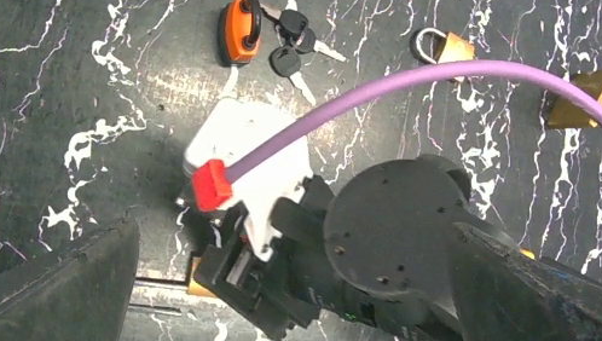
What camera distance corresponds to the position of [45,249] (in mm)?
371

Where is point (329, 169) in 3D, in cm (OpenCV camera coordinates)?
(2.4, 0.0, 44.5)

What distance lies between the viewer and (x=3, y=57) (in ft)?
1.17

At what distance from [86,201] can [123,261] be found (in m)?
0.27

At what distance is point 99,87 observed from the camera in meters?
0.38

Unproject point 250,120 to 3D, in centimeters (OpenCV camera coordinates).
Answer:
(-2.5, -2.4, 25.6)

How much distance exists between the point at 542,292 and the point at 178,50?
352 millimetres

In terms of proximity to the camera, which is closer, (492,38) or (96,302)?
(96,302)

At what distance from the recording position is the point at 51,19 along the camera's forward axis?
0.37 metres

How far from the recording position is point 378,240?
20.4 centimetres

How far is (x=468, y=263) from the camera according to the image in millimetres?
132

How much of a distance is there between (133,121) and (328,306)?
205mm

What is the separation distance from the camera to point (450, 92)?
483 millimetres

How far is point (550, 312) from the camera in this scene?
3.49 inches

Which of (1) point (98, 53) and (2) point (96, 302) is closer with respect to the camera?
(2) point (96, 302)

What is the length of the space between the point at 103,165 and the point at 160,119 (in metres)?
0.05

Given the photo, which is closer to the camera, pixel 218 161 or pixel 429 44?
pixel 218 161

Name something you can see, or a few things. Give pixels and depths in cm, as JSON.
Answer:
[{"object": "orange lock", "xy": [242, 30], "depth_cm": 37.1}]
